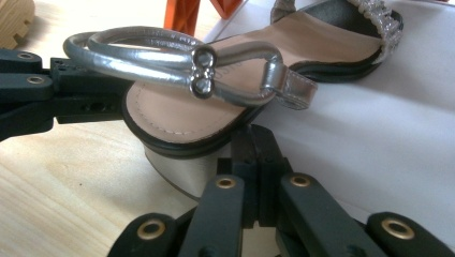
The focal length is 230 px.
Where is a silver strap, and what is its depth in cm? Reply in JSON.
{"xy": [177, 62], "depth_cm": 6.7}
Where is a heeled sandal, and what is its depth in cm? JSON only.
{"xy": [326, 42], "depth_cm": 17.6}
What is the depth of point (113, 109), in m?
0.107
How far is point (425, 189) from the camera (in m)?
0.128
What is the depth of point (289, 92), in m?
0.090
